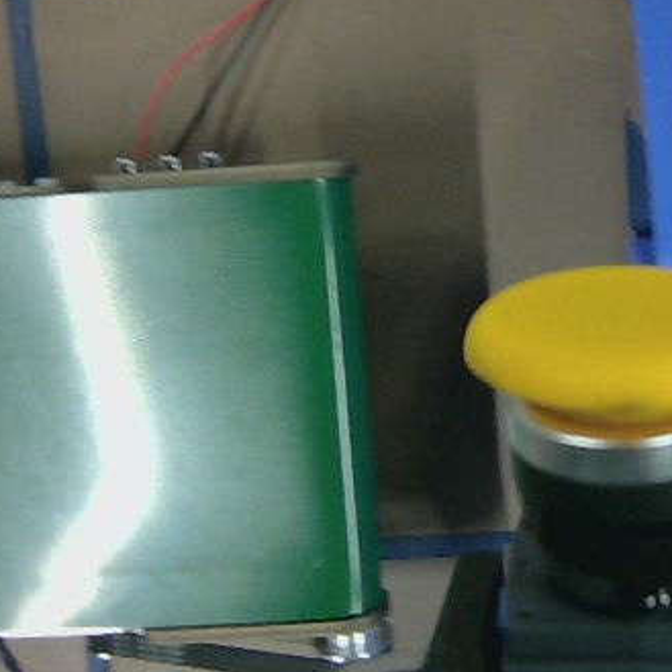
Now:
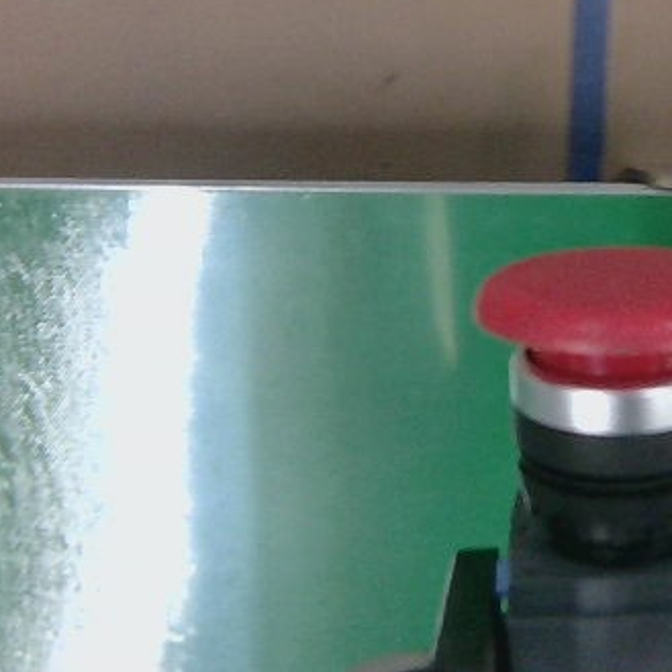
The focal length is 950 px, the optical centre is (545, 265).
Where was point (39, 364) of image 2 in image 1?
out of view
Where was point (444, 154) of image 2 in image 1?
out of view
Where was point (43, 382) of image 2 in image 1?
out of view
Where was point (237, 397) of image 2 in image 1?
out of view
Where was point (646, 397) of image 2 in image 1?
moved
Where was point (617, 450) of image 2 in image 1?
moved
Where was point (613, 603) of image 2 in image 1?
moved
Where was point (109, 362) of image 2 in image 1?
out of view
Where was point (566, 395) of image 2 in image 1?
moved
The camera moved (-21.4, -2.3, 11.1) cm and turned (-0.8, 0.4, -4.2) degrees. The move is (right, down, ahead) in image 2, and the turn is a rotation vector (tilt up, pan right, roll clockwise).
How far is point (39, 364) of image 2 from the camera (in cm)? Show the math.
In image 1: out of view, so can't triangulate
Depth by eye: about 20.8 cm
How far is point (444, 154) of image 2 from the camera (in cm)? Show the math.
In image 1: out of view, so can't triangulate
Depth by eye: about 26.9 cm
